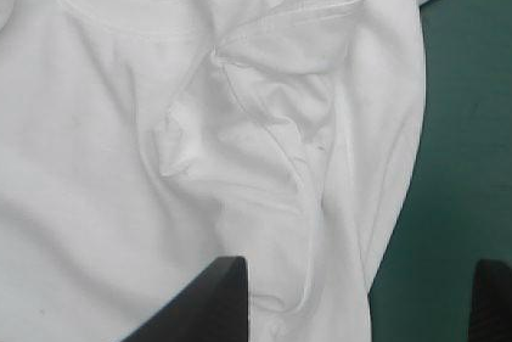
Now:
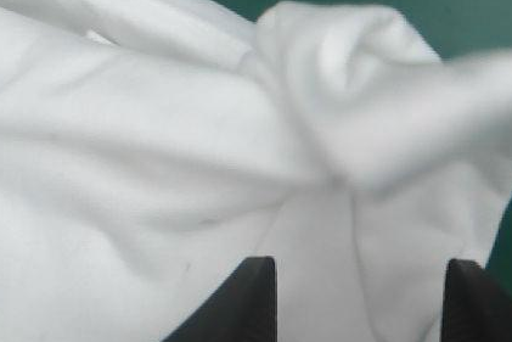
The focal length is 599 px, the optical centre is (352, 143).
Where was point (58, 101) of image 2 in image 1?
out of view
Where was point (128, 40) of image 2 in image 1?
out of view
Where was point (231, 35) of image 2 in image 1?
out of view
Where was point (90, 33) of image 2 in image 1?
out of view
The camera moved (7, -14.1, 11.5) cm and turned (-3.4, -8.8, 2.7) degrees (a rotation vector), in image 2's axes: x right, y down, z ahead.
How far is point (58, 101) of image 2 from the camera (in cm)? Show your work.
Match in image 1: out of view, so can't triangulate
Estimated depth ≈ 18.8 cm
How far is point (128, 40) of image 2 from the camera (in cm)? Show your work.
Match in image 1: out of view, so can't triangulate
Estimated depth ≈ 19.6 cm
